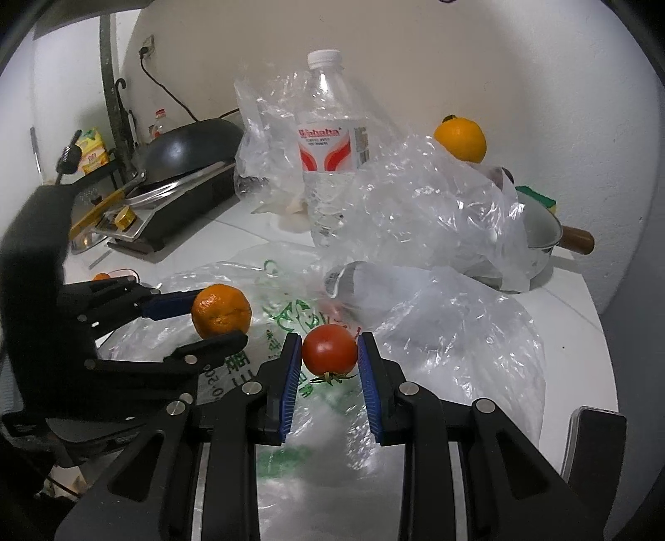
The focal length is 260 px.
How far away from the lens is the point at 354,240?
19.0 cm

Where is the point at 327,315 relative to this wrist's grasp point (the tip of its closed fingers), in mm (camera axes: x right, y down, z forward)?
(-2, -3, 72)

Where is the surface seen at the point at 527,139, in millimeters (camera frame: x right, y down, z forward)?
(389, -261, 337)

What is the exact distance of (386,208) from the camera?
16.9cm

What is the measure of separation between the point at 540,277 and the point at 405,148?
229 millimetres

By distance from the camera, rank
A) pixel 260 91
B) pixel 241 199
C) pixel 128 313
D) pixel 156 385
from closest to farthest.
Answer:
pixel 156 385 → pixel 128 313 → pixel 260 91 → pixel 241 199

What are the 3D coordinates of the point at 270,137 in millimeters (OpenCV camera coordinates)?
(-68, -158, 265)

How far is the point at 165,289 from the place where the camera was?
20.4 centimetres

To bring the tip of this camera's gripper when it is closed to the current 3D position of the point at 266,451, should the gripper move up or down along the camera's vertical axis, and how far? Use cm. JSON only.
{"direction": "down", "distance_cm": 8.1}

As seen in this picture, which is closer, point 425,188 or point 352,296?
point 425,188

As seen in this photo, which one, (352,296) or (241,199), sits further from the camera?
(241,199)

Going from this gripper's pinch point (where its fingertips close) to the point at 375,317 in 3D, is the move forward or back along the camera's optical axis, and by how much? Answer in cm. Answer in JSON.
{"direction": "forward", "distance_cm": 3.8}

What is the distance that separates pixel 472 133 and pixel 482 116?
115mm

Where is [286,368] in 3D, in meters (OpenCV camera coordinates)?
(-0.016, 0.036, 0.092)

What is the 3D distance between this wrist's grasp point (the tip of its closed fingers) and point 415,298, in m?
0.06

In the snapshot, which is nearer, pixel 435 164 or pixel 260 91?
pixel 435 164

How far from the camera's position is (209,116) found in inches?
24.45

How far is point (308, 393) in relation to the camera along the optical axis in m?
0.17

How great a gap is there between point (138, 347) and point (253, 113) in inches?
11.31

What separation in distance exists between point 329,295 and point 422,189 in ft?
0.30

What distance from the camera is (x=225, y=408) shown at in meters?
0.07

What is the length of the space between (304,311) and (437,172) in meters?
0.15

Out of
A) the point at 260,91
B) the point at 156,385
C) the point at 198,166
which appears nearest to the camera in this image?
the point at 156,385

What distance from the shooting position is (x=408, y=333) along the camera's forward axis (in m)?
0.16

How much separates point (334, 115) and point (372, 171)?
0.07 metres

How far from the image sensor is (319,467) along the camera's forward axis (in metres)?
0.12

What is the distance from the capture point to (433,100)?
1.278ft
